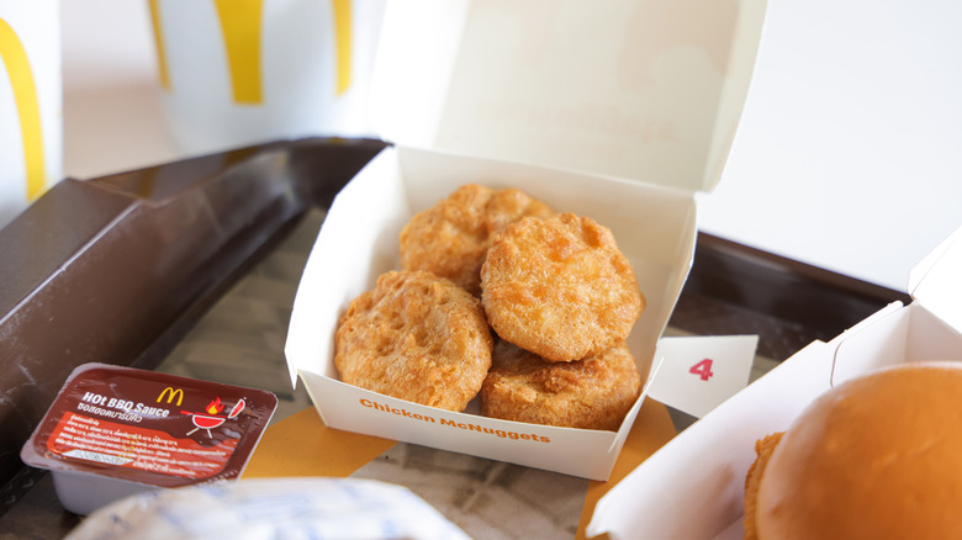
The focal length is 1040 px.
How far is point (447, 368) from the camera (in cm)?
28.0
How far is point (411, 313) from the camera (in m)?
0.298
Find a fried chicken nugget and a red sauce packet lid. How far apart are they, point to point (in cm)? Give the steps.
Fried chicken nugget: pixel (560, 287), depth ≈ 29.2 cm
Red sauce packet lid: pixel (148, 425), depth ≈ 27.9 cm
Gap in the image plane ≈ 11.7 cm
Depth gap = 29.2 - 27.9 = 1.3 cm
Straight-line distance = √(gap in the image plane² + depth gap²) = √(11.7² + 1.3²) = 11.8 cm
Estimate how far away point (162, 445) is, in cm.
27.4
